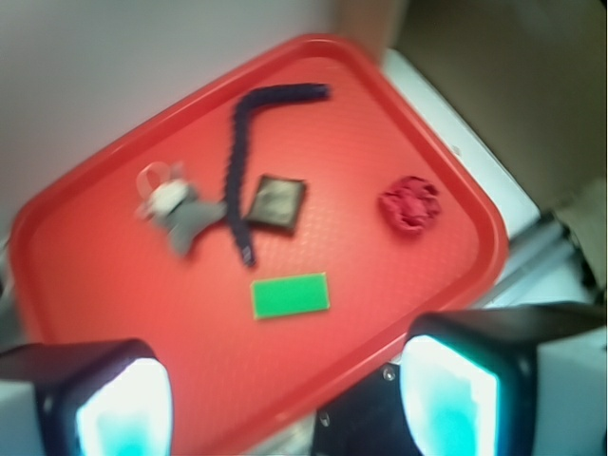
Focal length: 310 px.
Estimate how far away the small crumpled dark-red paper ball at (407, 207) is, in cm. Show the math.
Real size: about 4.5 cm
Endpoints: (391, 225), (431, 184)
Size in the image = sqrt((431 - 391)^2 + (225 - 184)^2) = 57 px
Depth = focal length * real size / size in the image = 310 * 4.5 / 57 = 24.5 cm
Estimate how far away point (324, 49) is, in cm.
31.1
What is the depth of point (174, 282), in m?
0.277
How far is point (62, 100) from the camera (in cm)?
24.4
